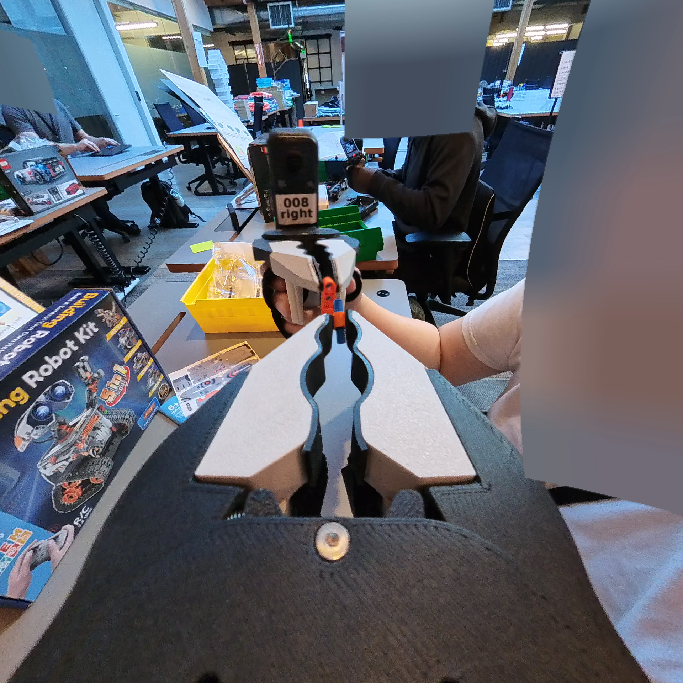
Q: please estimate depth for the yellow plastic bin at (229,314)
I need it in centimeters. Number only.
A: 63.5
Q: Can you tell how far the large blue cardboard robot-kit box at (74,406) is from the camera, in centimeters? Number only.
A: 36.3
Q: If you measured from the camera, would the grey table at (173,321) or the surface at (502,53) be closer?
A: grey table at (173,321)
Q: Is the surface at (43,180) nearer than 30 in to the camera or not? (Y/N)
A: N
